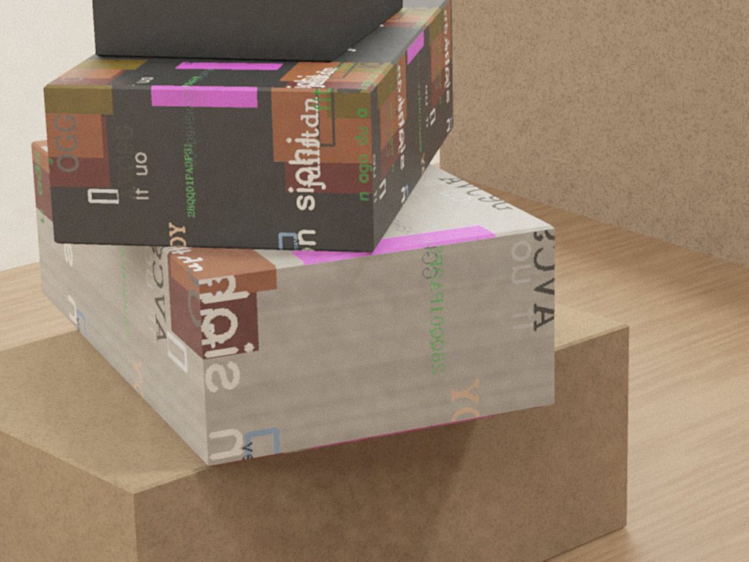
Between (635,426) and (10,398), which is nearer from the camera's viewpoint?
(10,398)

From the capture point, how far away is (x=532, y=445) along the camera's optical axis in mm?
633

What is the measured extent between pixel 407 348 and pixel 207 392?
5.6 centimetres

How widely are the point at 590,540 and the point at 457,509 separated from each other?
6.4 centimetres

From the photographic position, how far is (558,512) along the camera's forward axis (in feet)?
2.124

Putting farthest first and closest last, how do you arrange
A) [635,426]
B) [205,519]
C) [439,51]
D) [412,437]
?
[635,426], [439,51], [412,437], [205,519]

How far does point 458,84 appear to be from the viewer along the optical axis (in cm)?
108.7

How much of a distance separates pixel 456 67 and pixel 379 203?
0.541 meters

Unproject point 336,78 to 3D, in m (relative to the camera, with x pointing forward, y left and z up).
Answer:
(0.549, 0.010, 0.053)

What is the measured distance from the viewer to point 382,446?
59.0 cm

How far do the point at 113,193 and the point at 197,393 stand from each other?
5.7 cm

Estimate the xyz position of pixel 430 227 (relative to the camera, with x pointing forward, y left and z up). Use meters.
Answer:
(0.570, -0.015, 0.015)

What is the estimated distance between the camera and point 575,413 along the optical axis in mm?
643

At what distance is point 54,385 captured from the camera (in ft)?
2.003

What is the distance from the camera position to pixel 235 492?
557mm

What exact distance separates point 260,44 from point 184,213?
5.3 cm

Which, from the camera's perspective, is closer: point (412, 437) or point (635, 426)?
point (412, 437)

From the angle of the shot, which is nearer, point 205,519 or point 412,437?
point 205,519

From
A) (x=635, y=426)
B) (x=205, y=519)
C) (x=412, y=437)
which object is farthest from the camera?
(x=635, y=426)

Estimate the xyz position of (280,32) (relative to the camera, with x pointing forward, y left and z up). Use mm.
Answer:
(569, 25, 67)

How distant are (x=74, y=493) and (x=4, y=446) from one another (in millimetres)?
34

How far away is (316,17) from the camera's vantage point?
1.853 feet

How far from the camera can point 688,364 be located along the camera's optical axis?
817mm
